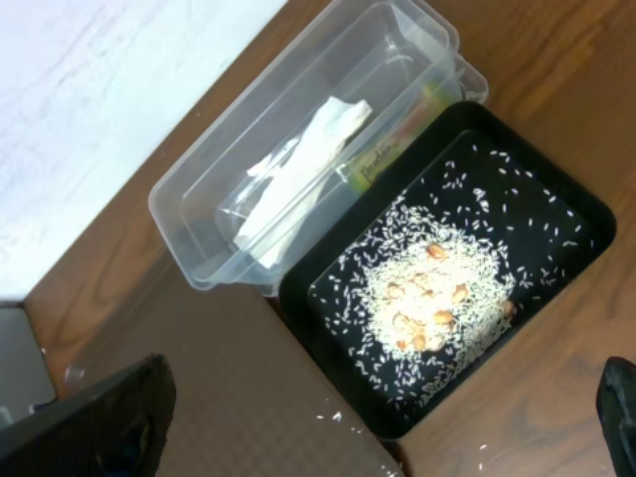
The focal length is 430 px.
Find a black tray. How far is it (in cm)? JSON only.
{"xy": [550, 203], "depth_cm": 38.7}
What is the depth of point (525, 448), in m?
0.357
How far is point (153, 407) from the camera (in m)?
0.088
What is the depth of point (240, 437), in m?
0.453
